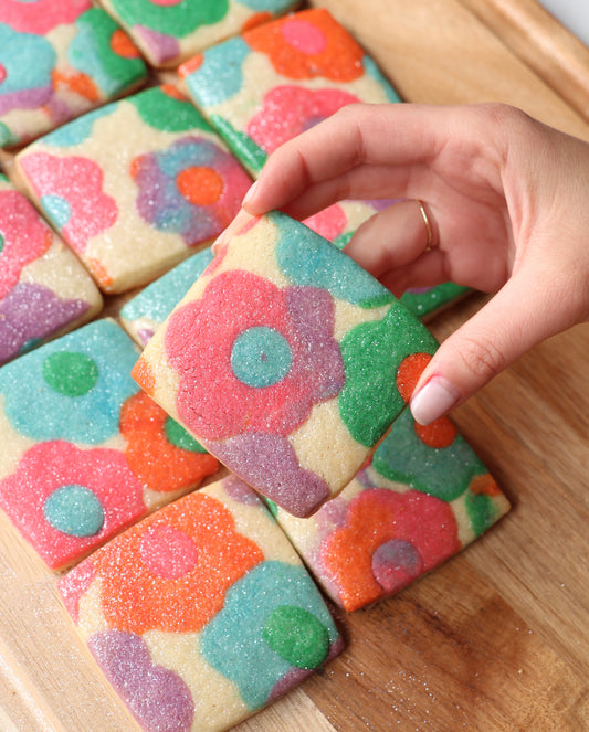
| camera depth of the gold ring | 17.2 inches. |
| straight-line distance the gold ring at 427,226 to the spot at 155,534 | 5.7 inches. |
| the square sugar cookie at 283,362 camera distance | 14.3 inches. |
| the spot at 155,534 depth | 16.0 inches. |
